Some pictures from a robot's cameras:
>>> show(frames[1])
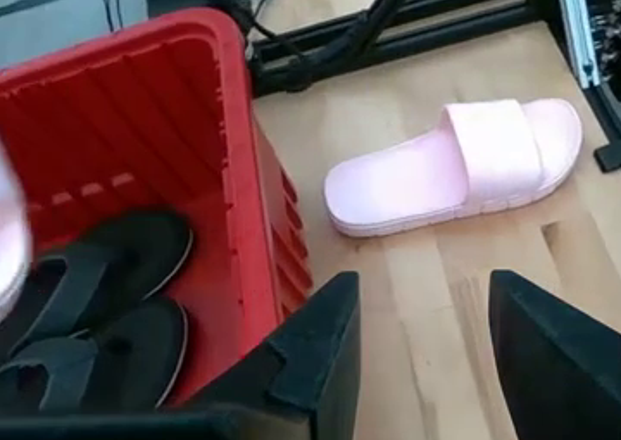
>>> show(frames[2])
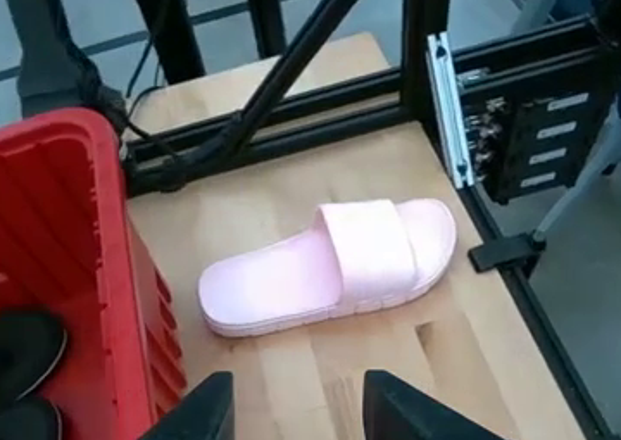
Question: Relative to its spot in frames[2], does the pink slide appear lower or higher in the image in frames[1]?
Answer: higher

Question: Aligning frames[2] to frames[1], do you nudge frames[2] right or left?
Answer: right

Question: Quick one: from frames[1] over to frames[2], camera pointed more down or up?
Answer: up

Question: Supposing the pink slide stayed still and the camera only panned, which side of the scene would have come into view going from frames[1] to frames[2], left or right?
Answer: right

